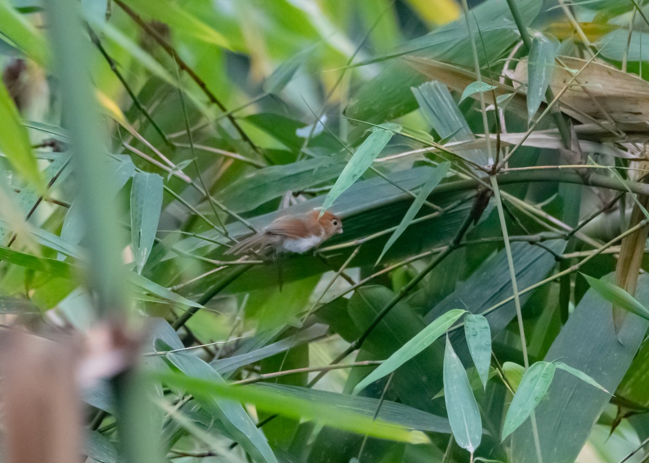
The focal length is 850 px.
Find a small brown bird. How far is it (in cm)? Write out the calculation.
Position in the image: (291, 234)
Opposite edges: (225, 252), (340, 222)
Span in the image = √((340 − 225)² + (252 − 222)²) = 119 px
Real span ≈ 10.3 cm
Depth = focal length × real span / span in the image = 850 × 10.3 / 119 = 73.6 cm
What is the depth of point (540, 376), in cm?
48.6
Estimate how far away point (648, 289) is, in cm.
62.1
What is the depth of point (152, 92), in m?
0.868
